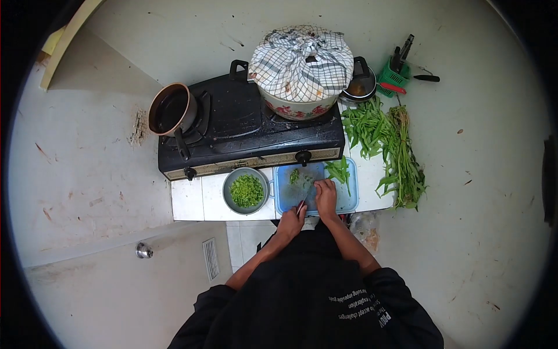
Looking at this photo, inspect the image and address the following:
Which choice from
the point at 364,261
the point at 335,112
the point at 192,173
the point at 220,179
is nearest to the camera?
the point at 364,261

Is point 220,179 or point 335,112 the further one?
point 220,179

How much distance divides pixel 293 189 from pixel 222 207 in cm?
29.1

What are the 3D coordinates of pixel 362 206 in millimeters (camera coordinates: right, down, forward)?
(308, 98, 641)

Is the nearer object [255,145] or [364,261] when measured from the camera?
[364,261]

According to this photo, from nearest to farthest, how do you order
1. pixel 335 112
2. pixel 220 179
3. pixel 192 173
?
pixel 335 112, pixel 192 173, pixel 220 179

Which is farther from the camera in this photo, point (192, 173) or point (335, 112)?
point (192, 173)

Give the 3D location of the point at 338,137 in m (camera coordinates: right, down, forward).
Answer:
(0.177, -0.139, 0.547)

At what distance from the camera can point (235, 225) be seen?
1468 millimetres

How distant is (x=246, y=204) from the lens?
0.644 m

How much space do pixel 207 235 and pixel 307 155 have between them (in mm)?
972

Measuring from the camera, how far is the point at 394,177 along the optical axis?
0.592 m

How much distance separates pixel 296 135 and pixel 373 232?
87.5cm

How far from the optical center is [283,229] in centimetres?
53.3

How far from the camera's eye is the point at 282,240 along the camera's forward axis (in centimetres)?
50.4

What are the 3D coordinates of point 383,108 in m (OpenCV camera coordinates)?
(0.447, -0.324, 0.659)

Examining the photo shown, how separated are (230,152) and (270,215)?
0.278 m

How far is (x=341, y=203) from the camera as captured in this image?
641mm

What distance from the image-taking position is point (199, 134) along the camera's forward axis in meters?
0.550

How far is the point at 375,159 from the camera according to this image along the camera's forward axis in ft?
2.117

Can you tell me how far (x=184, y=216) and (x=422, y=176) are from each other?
1.018m

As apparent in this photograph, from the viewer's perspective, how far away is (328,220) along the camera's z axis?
1.709 feet

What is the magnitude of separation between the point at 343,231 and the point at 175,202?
27.42 inches
